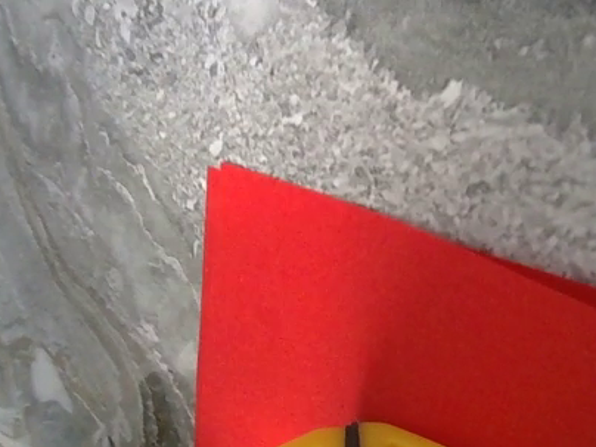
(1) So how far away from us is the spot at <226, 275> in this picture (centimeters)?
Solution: Around 11.0 cm
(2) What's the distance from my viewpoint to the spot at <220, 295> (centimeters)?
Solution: Around 11.2 cm
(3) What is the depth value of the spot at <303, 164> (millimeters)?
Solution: Around 94 mm
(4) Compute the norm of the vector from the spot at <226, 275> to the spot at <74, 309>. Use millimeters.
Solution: Around 61 mm
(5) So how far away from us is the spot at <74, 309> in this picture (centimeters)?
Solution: Around 15.1 cm
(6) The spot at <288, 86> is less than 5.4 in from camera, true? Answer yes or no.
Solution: Yes
